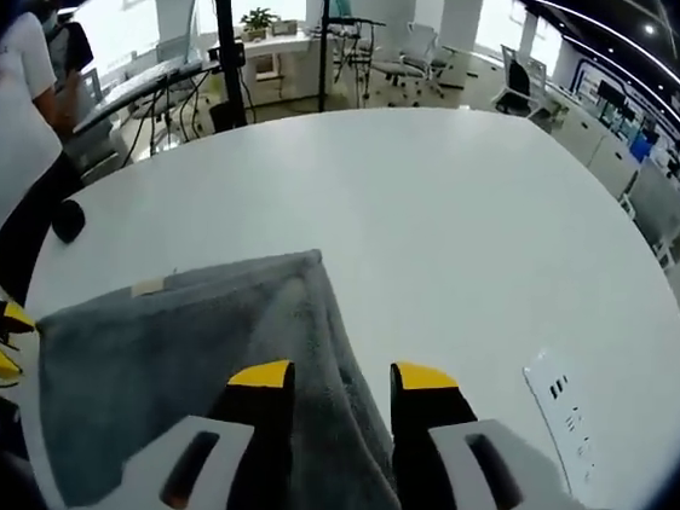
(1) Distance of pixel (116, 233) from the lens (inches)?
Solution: About 8.7 inches
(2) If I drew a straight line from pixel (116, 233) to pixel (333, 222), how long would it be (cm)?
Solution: About 26.5 centimeters
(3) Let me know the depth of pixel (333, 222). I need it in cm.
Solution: About 23.7 centimeters
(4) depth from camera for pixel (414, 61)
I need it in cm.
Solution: About 210.2 centimeters
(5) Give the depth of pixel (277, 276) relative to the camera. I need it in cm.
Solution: About 19.8 centimeters
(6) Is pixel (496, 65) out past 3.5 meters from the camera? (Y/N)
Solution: N
